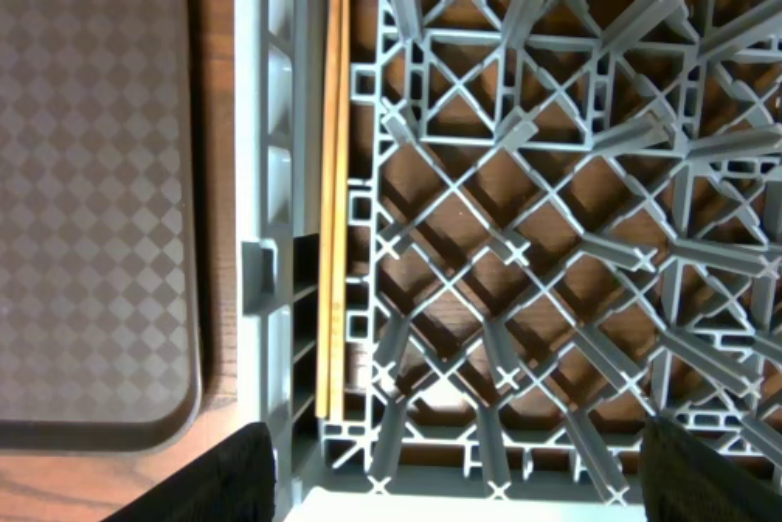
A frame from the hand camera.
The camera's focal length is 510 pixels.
**Question:** What's the straight-line gap from fingertip to the brown serving tray near (x=81, y=375) in mm?
**Answer:** 310 mm

